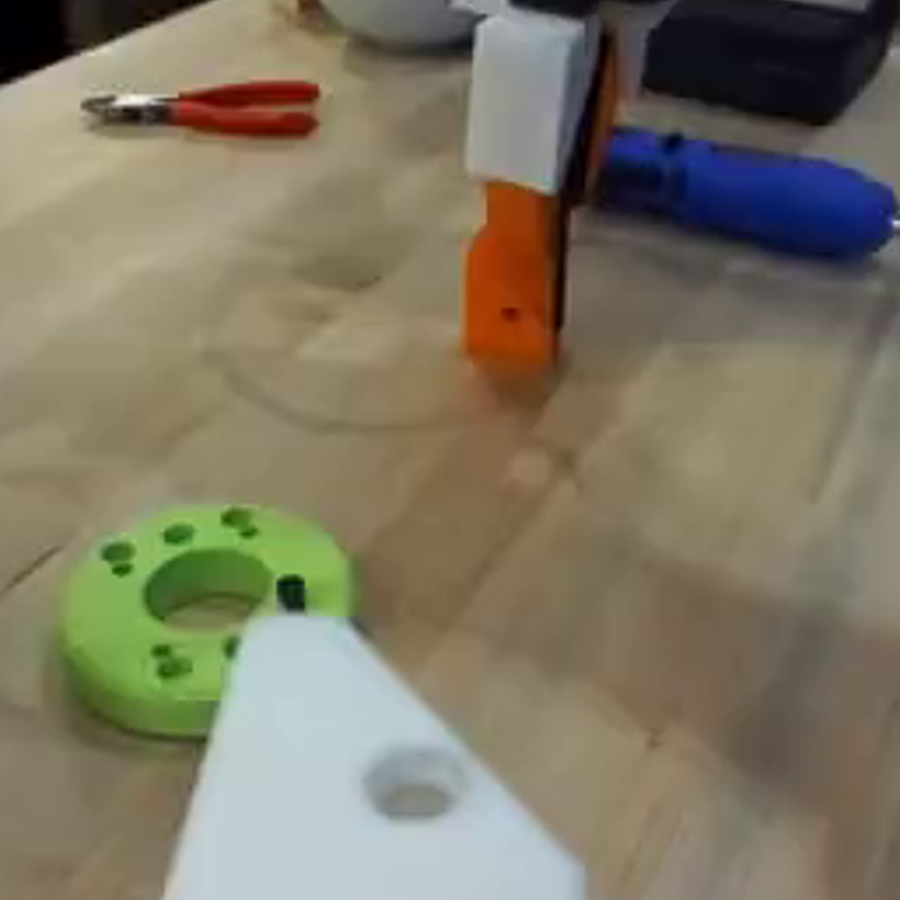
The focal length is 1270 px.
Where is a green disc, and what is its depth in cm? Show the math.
Position in the image: (246, 555)
Edges: (83, 695), (296, 519)
Span in the image = √((296 − 83)² + (695 − 519)²) = 276 px
Real span ≈ 8.5 cm
Depth = focal length × real span ÷ span in the image = 1270 × 8.5 ÷ 276 = 39.1 cm
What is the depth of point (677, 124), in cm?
78.1
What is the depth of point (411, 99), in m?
0.79
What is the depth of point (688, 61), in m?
0.80
